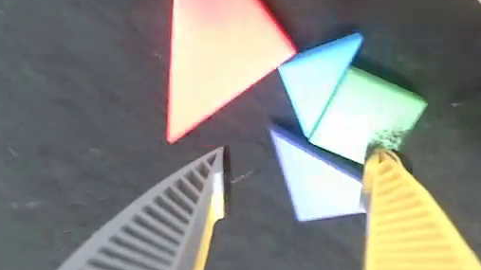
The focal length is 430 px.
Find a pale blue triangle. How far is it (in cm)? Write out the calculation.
Location: (312, 181)
Opposite edges: (284, 179), (342, 162)
Apparent size = sqrt((342 - 284)**2 + (179 - 162)**2) = 60 px
Physical size ~ 2.6 cm
Distance from the camera = focal length * physical size / apparent size = 430 * 2.6 / 60 = 18.6 cm
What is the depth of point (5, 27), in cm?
19.0
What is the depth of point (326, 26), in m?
0.17
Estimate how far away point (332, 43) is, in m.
0.17
